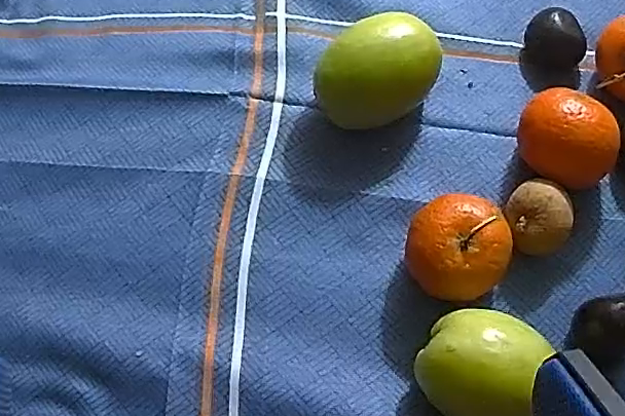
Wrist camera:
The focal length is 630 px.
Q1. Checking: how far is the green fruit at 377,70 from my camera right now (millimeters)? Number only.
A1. 222

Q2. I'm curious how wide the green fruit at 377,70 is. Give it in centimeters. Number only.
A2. 5

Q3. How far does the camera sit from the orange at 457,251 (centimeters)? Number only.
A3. 20

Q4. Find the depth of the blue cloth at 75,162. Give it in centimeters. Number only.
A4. 25

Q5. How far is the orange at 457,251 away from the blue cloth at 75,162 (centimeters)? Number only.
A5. 16

